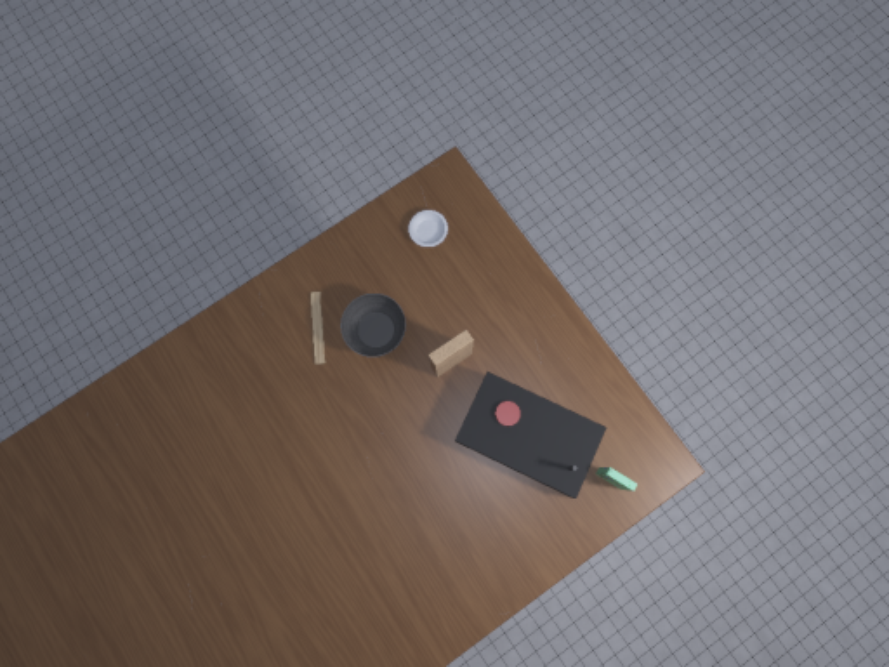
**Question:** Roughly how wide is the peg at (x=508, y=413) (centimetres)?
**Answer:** 3.8 cm

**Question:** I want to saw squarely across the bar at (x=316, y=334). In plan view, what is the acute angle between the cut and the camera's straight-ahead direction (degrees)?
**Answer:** 84 degrees

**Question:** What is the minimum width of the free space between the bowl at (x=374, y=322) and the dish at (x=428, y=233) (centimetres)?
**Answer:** 11.5 cm

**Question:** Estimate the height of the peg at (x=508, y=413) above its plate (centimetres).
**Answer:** 0.8 cm

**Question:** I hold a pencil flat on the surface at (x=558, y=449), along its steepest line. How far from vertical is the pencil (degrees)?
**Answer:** 90 degrees

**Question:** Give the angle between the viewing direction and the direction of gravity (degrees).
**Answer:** 12 degrees

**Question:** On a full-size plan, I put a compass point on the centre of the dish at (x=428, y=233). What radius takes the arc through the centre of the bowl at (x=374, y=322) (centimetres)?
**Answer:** 19.9 cm

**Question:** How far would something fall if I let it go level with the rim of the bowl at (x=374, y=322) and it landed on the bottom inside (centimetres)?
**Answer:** 4.0 cm

